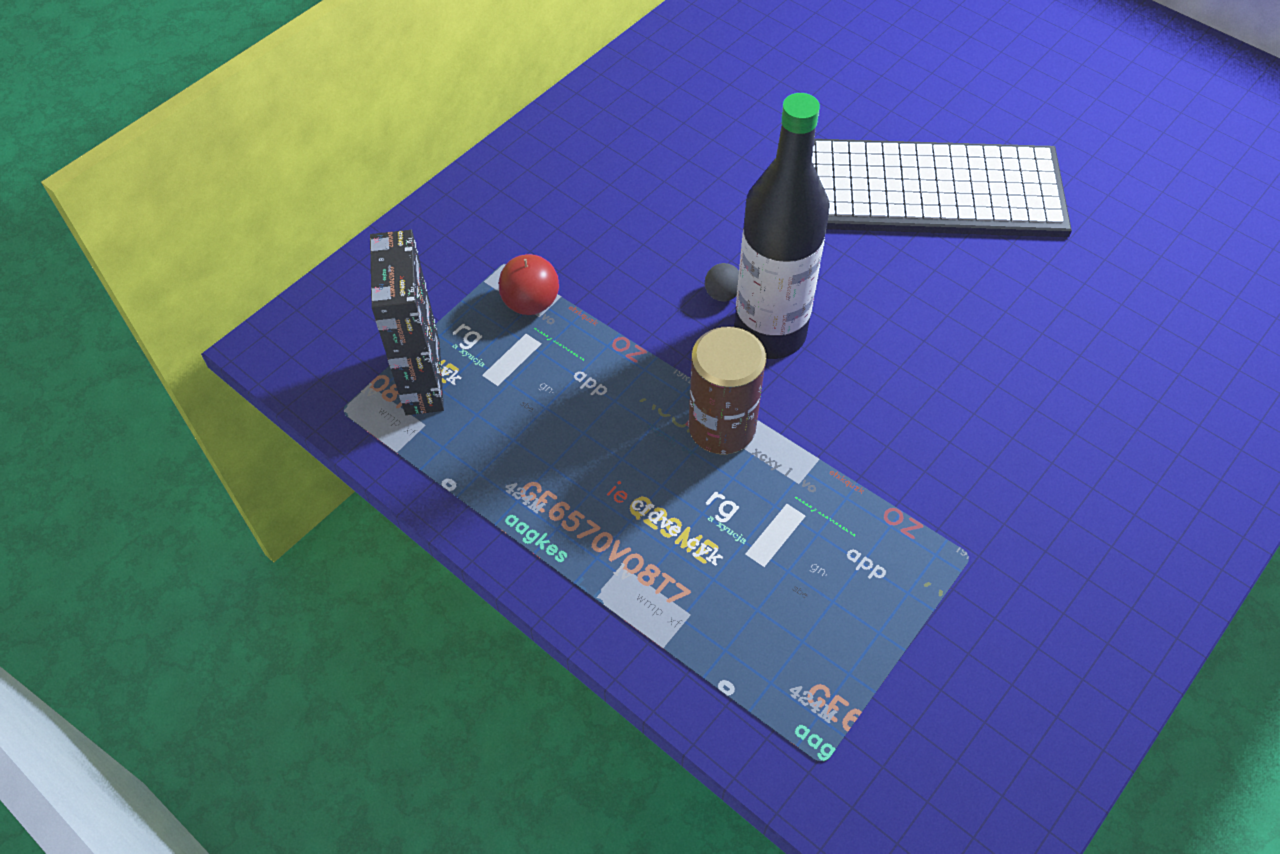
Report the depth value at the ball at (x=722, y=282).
121.8 cm.
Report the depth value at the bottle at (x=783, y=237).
105.6 cm.
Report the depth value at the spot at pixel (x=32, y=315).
206.8 cm.
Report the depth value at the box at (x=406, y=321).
105.1 cm.
